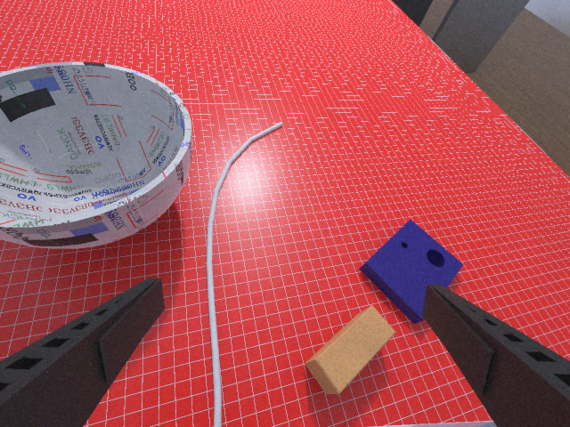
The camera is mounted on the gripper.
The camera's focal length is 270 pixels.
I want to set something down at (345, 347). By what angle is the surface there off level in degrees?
0 degrees

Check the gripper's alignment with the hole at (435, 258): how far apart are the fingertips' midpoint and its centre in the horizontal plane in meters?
0.150m

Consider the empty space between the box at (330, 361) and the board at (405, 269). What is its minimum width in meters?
0.029m

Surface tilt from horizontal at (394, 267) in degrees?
0 degrees

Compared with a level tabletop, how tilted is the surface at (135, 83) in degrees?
88 degrees

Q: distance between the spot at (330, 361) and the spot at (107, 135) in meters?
0.236m

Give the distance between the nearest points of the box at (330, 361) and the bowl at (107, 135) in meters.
0.126m

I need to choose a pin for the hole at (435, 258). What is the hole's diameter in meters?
0.016m

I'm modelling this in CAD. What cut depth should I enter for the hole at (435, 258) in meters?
0.010m

